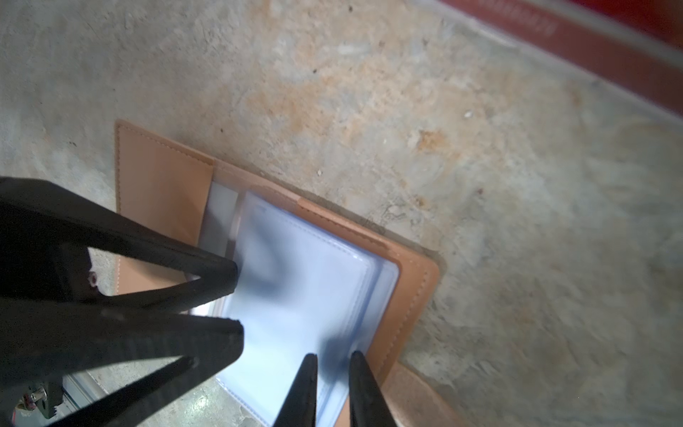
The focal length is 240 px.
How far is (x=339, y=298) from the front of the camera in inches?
3.71

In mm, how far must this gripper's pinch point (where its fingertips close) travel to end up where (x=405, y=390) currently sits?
33

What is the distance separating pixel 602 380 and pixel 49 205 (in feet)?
0.597

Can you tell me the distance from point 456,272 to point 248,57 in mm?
114

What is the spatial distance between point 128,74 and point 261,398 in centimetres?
17.8

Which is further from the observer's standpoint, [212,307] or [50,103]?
[50,103]

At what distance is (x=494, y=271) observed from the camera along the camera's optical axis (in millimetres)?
77

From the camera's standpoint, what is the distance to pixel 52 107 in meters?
0.169

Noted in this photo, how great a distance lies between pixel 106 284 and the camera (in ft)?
0.584

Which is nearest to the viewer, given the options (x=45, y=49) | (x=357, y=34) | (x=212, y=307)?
(x=357, y=34)

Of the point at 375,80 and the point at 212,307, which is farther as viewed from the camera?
the point at 212,307

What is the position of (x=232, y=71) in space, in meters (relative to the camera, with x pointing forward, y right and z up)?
(0.105, -0.043, 0.065)

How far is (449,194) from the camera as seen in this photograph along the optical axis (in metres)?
0.079

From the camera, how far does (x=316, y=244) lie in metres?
0.096

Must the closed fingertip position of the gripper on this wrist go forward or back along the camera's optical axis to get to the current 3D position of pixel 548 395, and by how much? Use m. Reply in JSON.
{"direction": "back", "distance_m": 0.017}

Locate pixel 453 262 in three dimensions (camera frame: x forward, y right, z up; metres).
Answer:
(0.082, 0.042, -0.011)

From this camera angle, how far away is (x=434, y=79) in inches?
2.98

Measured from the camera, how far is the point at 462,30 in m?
0.071

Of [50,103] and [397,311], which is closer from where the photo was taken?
[397,311]

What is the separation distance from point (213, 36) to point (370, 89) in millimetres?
78

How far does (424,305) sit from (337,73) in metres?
0.085

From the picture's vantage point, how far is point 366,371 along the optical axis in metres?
0.082

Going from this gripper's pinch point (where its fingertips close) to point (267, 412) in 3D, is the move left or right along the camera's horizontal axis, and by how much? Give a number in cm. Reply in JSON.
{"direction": "left", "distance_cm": 3.0}

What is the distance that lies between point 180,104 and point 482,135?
0.441 feet

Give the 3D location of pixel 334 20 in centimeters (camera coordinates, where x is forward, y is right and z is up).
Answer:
(8.5, 0.2, 7.0)

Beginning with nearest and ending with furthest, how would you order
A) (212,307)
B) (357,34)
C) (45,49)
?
(357,34) → (212,307) → (45,49)

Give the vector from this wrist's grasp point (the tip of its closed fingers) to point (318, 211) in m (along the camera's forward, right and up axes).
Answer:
(0.003, -0.004, 0.057)
